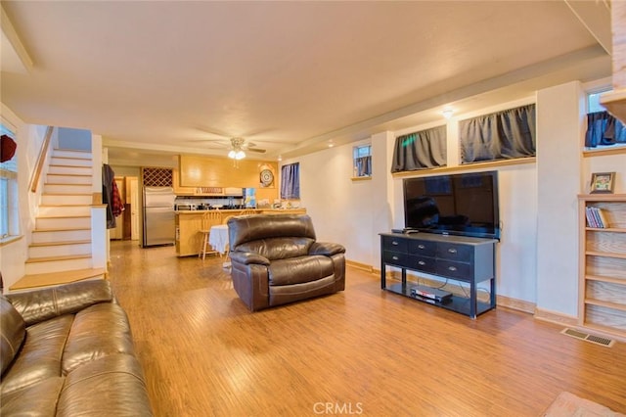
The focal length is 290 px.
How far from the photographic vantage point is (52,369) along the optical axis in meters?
1.42

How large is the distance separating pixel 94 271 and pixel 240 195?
4.14 m

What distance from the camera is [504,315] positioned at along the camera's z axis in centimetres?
314

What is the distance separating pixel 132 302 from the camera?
3643mm

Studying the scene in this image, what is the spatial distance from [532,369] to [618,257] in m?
1.41

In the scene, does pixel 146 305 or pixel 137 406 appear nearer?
pixel 137 406

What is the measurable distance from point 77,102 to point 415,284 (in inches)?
196

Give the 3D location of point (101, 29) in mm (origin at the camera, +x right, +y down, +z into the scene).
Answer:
(-1500, -1264, 2059)

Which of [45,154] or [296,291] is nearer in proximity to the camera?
[296,291]

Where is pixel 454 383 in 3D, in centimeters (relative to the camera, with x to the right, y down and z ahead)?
(97, 120, 199)

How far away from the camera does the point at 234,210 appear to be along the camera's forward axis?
276 inches

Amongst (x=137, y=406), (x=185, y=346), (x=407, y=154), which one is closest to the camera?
(x=137, y=406)

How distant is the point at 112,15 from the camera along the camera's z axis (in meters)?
1.90

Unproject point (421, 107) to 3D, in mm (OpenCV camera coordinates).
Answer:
(1374, -1287, 3695)

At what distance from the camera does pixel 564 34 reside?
224 cm

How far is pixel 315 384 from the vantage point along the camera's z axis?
201 cm

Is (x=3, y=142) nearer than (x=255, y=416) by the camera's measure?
No

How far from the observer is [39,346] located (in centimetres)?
165

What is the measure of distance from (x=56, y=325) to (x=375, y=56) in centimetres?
311

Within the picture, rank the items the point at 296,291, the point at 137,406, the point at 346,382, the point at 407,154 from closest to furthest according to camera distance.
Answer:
the point at 137,406
the point at 346,382
the point at 296,291
the point at 407,154

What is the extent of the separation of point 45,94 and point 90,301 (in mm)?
2545

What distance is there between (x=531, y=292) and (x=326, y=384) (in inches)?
104

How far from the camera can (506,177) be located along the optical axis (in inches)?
134
